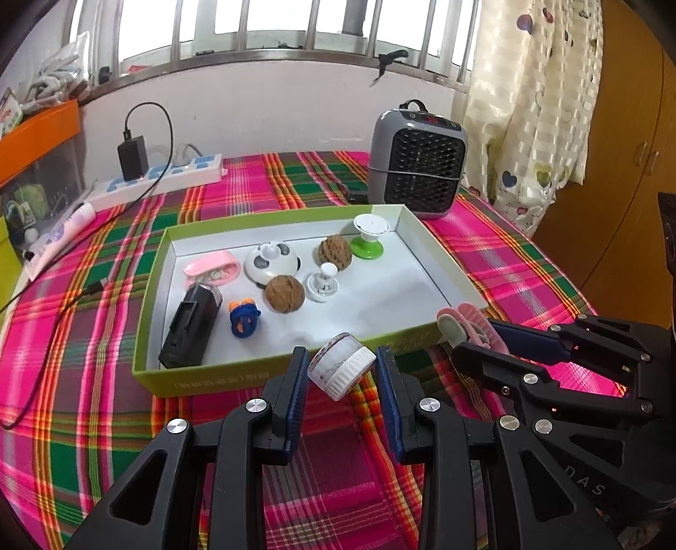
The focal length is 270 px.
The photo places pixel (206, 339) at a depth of 15.9 centimeters.
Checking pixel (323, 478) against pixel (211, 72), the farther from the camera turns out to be pixel (211, 72).
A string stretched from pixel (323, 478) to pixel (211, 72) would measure 61.1 centimeters.
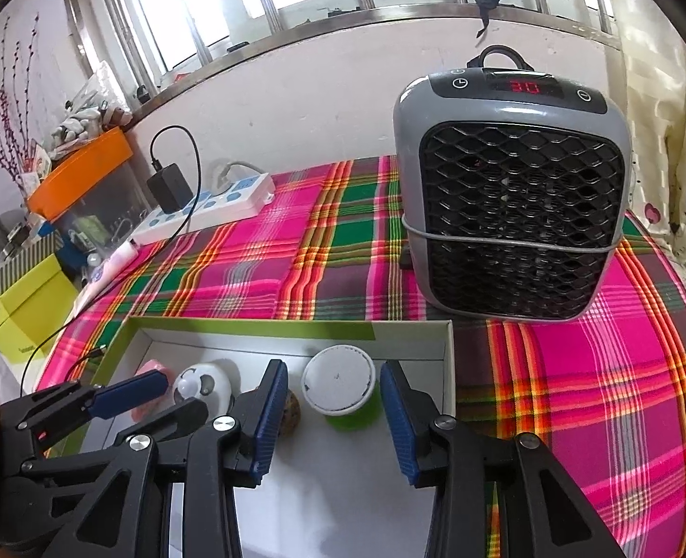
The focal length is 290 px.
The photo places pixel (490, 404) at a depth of 12.2 centimeters.
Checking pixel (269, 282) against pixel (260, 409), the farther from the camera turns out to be pixel (269, 282).
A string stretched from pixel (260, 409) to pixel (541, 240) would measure 12.9 centimeters.
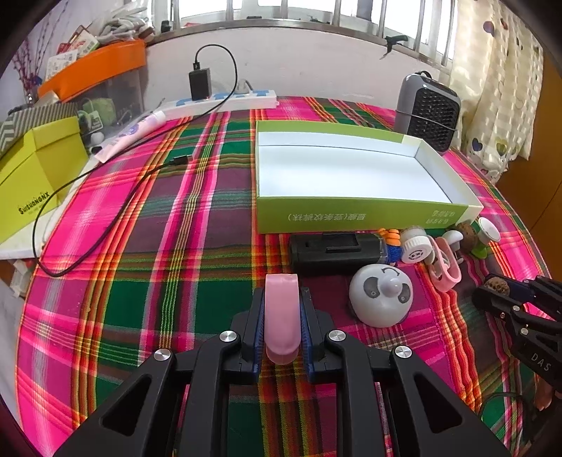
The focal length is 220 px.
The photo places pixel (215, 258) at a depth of 14.7 centimeters.
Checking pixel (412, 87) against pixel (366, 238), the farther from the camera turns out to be pixel (412, 87).
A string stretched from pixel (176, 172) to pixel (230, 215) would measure 10.3 centimeters.
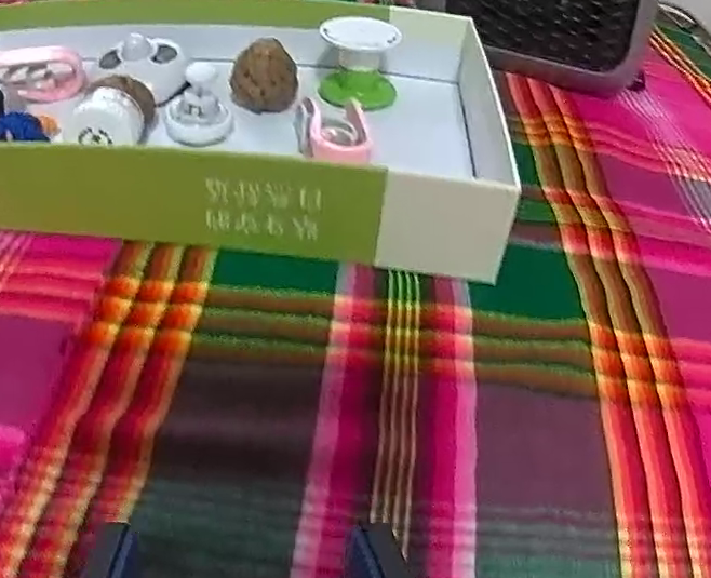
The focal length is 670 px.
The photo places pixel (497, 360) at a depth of 17.7 centimeters.
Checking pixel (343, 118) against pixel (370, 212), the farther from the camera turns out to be pixel (343, 118).
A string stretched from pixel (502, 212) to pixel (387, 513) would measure 8.9 centimeters.
